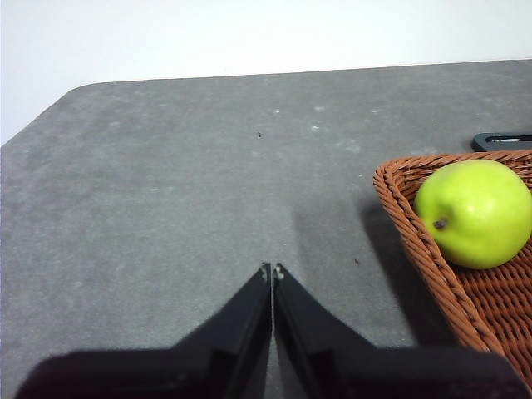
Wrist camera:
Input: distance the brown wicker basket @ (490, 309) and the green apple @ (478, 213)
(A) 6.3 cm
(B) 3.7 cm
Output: A
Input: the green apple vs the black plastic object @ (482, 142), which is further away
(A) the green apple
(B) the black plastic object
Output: B
